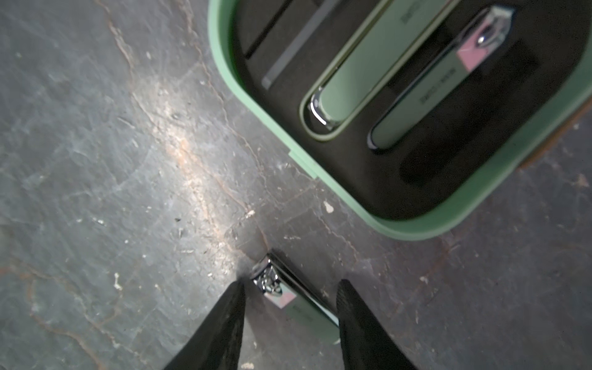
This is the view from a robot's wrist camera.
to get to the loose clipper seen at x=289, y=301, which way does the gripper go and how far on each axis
0.2 cm to the left, 0.2 cm down, 0.0 cm back

